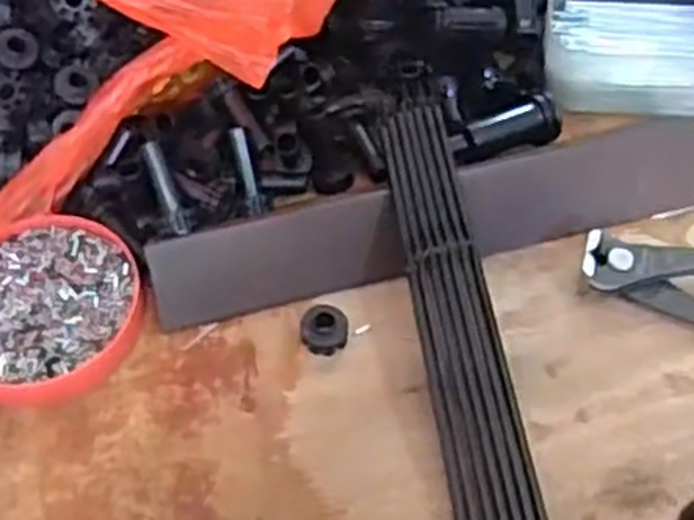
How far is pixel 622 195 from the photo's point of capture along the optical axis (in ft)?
1.331

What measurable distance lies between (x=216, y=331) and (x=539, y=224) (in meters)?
0.143

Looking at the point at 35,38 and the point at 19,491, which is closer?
the point at 19,491

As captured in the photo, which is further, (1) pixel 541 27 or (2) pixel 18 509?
(1) pixel 541 27

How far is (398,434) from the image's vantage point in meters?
0.367

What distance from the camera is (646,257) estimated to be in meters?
0.395

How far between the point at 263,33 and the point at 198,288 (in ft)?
0.351

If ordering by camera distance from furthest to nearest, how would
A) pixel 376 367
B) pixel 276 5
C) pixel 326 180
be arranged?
1. pixel 326 180
2. pixel 376 367
3. pixel 276 5

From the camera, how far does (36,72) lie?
1.343ft

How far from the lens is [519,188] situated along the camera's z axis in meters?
0.401

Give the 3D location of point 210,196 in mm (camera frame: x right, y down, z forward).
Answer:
(-57, -26, 396)

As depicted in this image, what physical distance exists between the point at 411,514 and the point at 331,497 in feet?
0.098

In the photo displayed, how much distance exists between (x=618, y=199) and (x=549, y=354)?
76mm

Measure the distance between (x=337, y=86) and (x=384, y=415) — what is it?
16.6 cm

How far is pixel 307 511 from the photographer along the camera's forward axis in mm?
349

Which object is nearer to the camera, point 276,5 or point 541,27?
point 276,5

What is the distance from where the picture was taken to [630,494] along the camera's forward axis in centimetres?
35.2

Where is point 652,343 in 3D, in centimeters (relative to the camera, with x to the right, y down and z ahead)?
(12.3, 3.4, 38.7)

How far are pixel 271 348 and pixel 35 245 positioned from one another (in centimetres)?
11.2

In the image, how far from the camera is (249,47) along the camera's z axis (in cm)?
35.1

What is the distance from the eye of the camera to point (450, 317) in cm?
37.3

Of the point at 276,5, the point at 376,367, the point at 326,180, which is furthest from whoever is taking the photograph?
the point at 326,180

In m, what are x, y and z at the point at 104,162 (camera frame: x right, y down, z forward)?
(-0.107, -0.043, 0.417)
